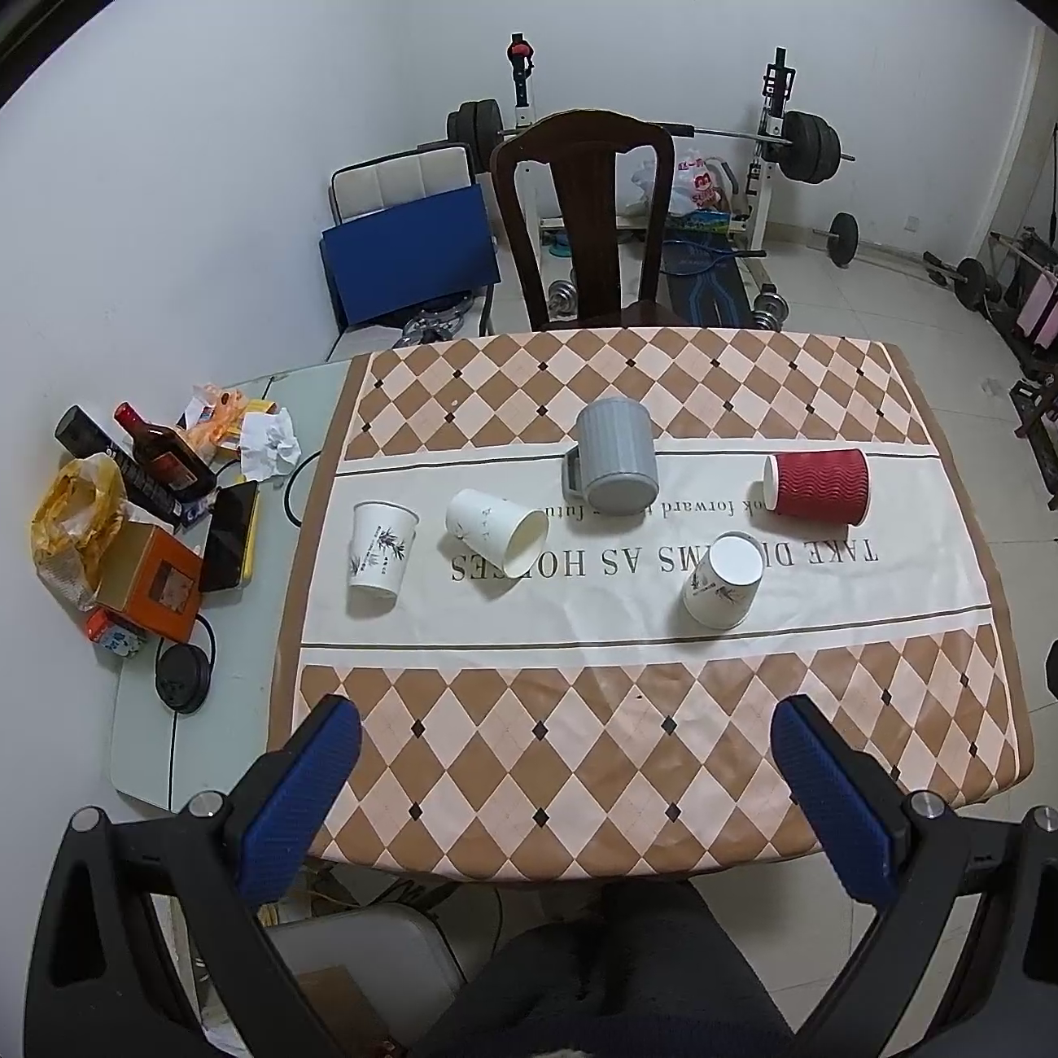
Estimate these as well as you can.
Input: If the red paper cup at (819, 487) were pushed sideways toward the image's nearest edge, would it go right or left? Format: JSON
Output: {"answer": "right"}
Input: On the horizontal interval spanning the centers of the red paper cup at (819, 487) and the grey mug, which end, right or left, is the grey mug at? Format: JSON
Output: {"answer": "left"}
